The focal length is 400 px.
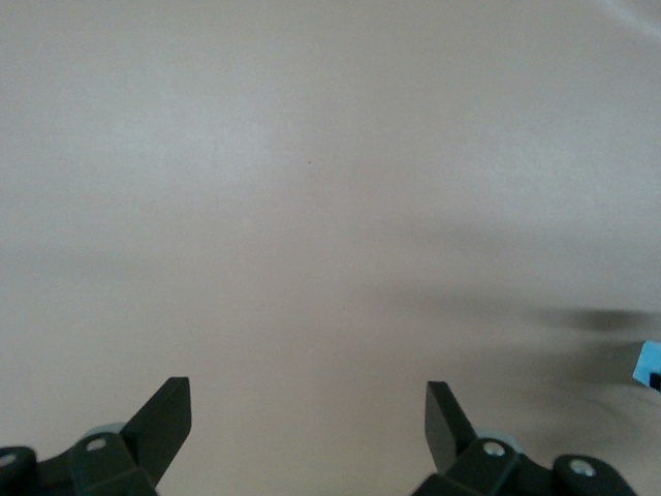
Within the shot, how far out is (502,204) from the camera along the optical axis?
1.799 feet

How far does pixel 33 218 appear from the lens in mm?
555

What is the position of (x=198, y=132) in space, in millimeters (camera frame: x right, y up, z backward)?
(-181, 161, -536)

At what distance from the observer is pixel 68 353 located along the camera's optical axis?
58.6cm

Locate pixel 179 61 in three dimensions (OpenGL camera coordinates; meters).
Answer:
(-0.203, 0.251, -0.522)

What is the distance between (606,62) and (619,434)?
1.753 feet

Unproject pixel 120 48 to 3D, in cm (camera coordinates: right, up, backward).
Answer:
(-28.0, 26.8, -51.9)

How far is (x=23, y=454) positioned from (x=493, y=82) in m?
0.58

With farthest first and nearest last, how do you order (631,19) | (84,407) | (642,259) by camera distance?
(84,407) → (642,259) → (631,19)

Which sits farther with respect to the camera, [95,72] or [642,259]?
[642,259]

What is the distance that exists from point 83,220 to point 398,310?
461 mm

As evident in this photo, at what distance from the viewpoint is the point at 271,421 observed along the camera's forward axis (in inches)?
23.66

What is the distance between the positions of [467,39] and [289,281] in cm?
39.8

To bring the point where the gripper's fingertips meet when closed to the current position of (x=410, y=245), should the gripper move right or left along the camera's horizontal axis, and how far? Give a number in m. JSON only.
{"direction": "right", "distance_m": 0.117}

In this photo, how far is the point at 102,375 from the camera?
59.1 cm

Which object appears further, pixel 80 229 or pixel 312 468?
pixel 312 468

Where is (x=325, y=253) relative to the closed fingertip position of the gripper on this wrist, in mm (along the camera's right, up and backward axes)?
(-1, 61, -397)

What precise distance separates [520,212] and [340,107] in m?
0.28

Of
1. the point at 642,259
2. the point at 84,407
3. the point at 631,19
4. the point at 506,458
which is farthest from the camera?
the point at 84,407

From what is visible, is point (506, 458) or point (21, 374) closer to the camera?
point (506, 458)

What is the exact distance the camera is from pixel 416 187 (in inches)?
21.48

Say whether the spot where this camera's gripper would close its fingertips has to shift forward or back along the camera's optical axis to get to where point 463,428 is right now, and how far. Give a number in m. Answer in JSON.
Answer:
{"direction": "back", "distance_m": 0.047}

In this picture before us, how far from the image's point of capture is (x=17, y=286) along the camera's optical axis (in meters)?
0.57

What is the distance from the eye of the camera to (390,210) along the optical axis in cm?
55.1

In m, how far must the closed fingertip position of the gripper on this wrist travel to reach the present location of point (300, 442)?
0.50

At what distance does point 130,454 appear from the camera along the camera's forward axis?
0.11m

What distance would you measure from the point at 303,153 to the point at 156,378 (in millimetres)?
394
